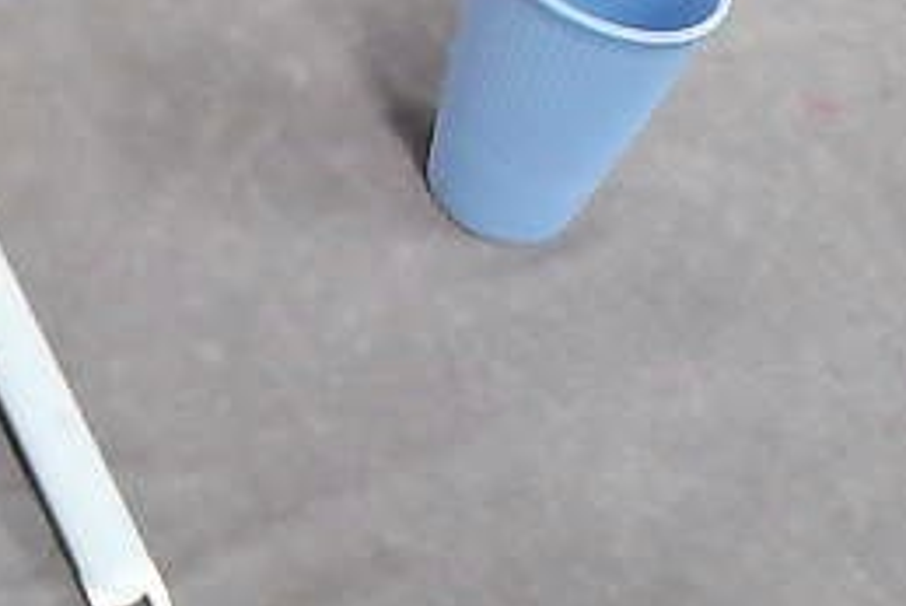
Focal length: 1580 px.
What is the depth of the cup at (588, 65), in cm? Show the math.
Actual size ≈ 7.1 cm
Edge pixels: (457, 33), (671, 85)
Size in the image = sqrt((671 - 457)^2 + (85 - 33)^2) = 220 px
Distance = focal length * actual size / size in the image = 1580 * 7.1 / 220 = 51.0 cm
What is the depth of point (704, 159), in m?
0.62
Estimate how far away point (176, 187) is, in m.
0.53
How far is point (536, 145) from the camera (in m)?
0.52
